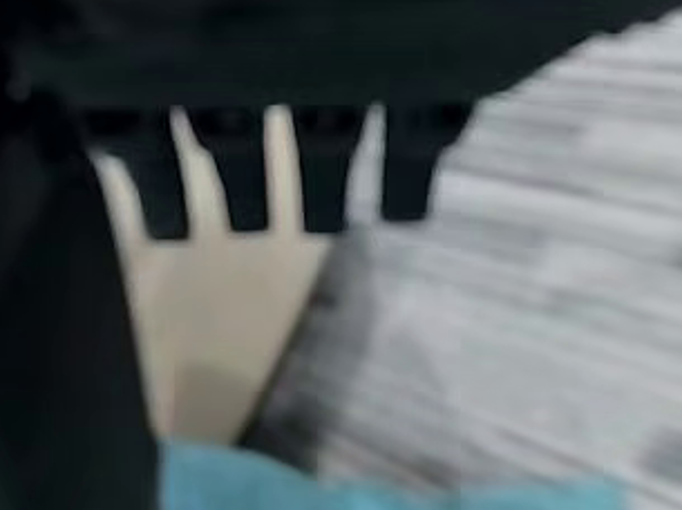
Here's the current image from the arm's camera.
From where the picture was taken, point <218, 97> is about 8 centimetres away.
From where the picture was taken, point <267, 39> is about 6 centimetres away.
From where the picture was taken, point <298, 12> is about 6 centimetres away.
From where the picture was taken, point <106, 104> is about 8 centimetres away.
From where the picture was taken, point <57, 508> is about 8 centimetres away.
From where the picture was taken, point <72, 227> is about 8 centimetres away.
